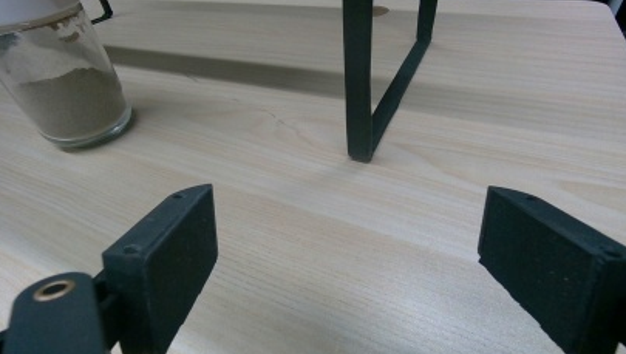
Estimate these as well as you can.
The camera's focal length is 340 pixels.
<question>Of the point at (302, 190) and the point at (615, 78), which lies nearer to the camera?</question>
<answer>The point at (302, 190) is closer.</answer>
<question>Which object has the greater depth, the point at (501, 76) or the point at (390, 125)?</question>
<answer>That would be the point at (501, 76).</answer>
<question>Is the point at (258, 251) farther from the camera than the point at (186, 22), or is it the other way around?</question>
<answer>That's the point at (186, 22).</answer>
